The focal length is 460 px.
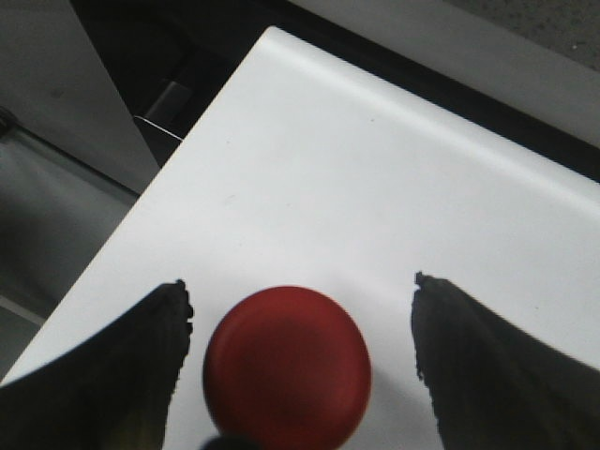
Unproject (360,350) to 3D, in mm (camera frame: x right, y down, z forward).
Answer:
(14, 34, 107)

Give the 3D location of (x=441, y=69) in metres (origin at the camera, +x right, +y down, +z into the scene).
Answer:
(0.065, -0.063, 0.216)

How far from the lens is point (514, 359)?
0.08 m

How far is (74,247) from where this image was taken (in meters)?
0.91

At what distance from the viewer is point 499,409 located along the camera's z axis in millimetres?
78

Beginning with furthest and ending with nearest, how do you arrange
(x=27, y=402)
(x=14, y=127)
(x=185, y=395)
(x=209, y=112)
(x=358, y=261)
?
(x=14, y=127)
(x=209, y=112)
(x=358, y=261)
(x=185, y=395)
(x=27, y=402)

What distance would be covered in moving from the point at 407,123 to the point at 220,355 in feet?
0.49

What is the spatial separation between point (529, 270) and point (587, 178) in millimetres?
56

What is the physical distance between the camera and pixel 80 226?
92.7 centimetres

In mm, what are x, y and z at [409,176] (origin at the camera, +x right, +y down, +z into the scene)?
(49, -12, 207)

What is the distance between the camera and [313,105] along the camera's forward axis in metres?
0.22

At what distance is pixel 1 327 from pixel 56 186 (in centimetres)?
28.8

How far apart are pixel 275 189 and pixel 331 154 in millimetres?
31

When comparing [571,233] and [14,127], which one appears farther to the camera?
[14,127]

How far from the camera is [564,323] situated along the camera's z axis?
0.19 meters

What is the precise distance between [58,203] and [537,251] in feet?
3.12

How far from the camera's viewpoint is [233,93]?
0.710 feet

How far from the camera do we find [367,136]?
0.698 ft

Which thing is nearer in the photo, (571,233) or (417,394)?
(417,394)

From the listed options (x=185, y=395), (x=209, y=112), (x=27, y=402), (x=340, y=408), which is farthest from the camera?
(x=209, y=112)

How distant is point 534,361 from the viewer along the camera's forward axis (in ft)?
0.25

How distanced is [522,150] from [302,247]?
11.3cm

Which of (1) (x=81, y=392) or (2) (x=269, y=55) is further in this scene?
(2) (x=269, y=55)
